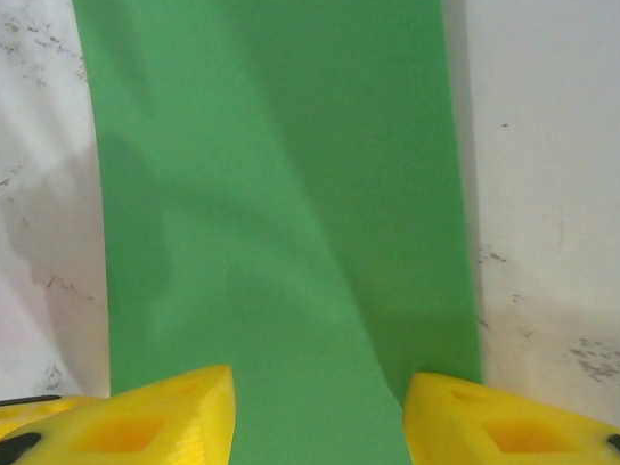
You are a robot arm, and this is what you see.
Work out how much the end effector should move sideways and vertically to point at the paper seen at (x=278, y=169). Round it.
left 1 centimetre; up 4 centimetres
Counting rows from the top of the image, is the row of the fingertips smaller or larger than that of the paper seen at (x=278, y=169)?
larger
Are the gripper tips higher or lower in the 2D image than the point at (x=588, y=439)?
higher
